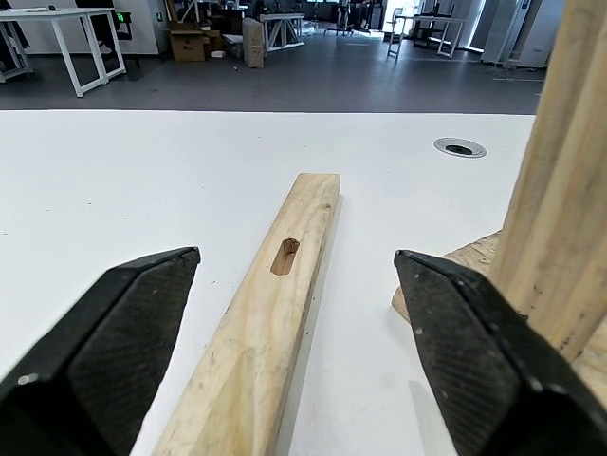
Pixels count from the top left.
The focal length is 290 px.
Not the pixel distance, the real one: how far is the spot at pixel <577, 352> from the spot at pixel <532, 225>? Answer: Approximately 2.3 inches.
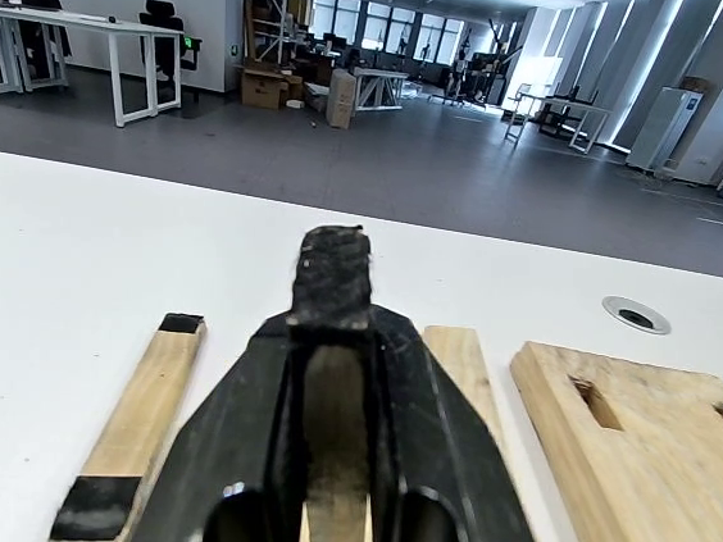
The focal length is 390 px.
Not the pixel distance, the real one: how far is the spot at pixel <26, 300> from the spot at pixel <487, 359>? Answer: Approximately 10.7 inches.
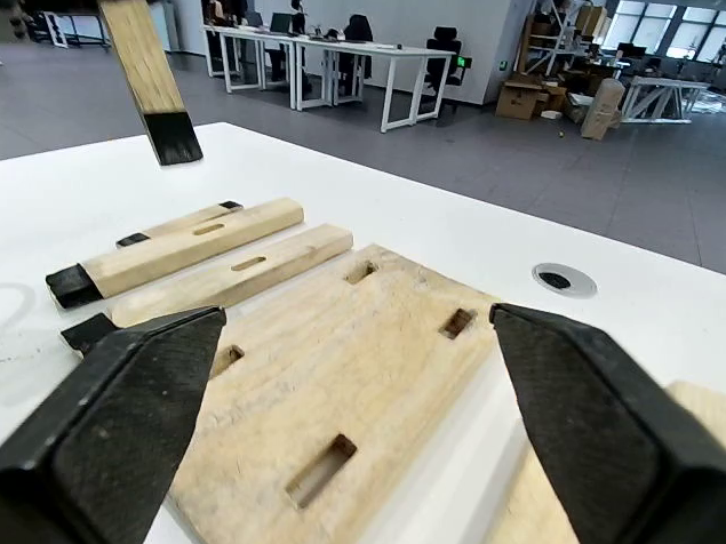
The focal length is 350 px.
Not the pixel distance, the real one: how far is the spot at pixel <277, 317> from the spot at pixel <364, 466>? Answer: Approximately 4.6 inches.
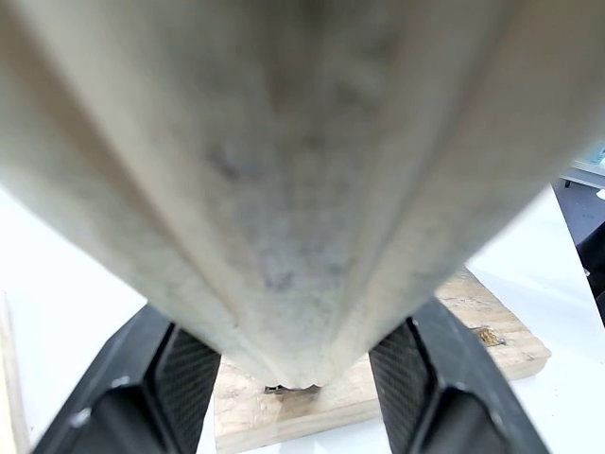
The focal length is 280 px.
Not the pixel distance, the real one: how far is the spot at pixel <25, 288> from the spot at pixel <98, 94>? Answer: Approximately 10.9 inches.
